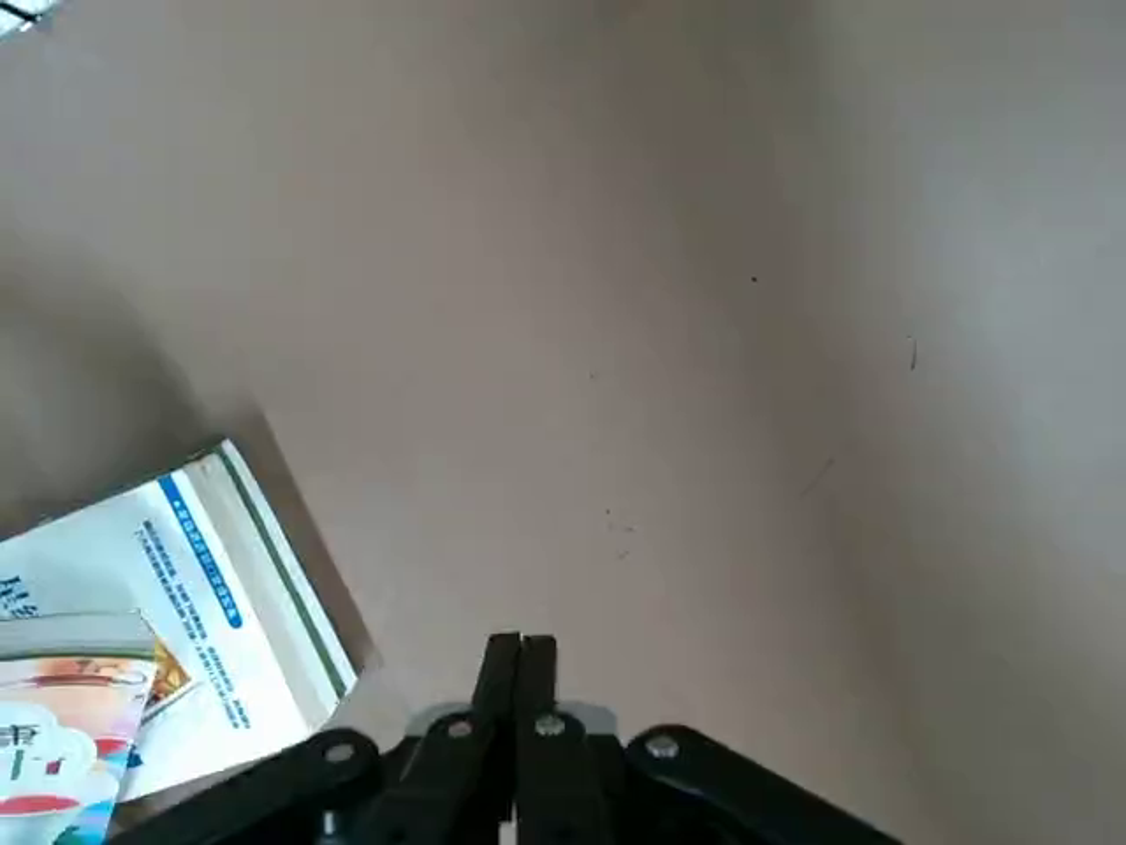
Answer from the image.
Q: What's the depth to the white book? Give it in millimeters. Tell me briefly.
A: 376 mm.
